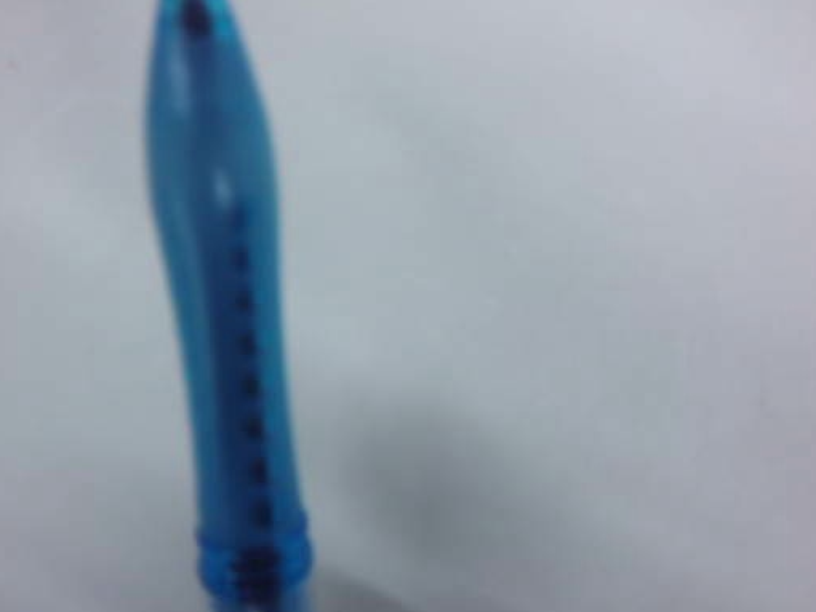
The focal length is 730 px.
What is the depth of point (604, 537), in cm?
12.3
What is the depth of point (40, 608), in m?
0.135
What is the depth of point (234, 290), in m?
0.120
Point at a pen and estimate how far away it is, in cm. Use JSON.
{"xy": [210, 154], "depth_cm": 11.5}
